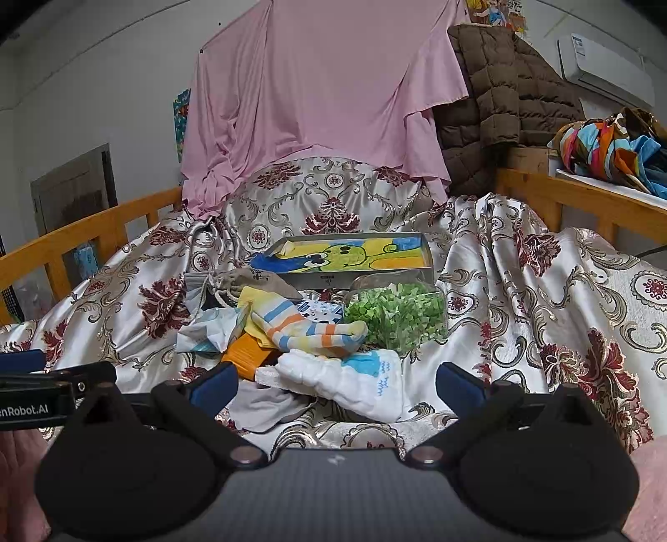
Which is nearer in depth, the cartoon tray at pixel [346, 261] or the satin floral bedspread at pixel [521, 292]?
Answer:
the satin floral bedspread
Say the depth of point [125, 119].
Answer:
~119.2 centimeters
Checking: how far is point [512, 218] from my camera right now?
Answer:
~59.6 centimeters
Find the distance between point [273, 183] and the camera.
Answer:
~91.2 centimeters
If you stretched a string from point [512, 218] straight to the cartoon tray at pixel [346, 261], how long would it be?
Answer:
~38.9 centimeters
